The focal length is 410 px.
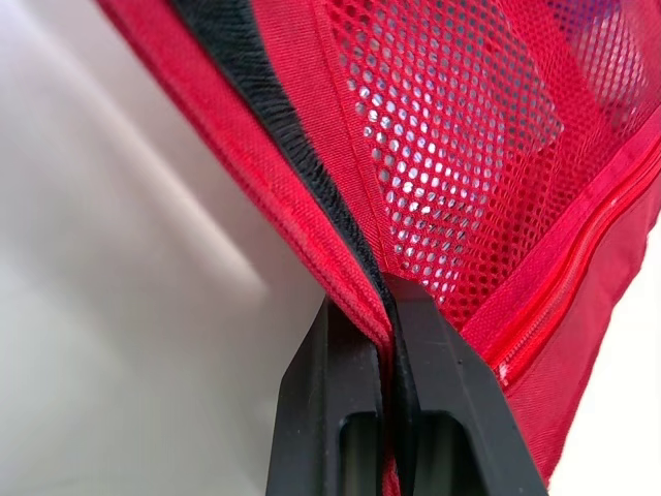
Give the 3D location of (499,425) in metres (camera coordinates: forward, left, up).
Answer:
(0.058, -0.024, -0.025)

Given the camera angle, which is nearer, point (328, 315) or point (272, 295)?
point (328, 315)

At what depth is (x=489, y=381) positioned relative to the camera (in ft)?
0.204

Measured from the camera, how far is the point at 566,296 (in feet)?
0.398

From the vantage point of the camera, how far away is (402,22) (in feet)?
0.328

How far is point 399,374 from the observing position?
0.064 metres

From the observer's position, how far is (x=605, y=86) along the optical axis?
0.516 ft

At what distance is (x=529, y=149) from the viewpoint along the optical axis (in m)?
0.127

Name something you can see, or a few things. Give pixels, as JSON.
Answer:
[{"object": "black strip", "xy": [271, 122]}]

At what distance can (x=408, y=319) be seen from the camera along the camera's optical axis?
0.068m

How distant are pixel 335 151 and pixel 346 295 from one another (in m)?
0.037

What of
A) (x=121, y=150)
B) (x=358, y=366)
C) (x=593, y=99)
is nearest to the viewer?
(x=358, y=366)

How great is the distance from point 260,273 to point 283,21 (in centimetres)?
5.2

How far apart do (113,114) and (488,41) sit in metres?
0.104

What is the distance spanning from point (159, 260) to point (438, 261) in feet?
0.221

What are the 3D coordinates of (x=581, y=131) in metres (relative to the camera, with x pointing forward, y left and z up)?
(0.147, -0.092, 0.044)

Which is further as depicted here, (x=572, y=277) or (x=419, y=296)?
(x=572, y=277)

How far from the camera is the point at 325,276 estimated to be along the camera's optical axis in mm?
63
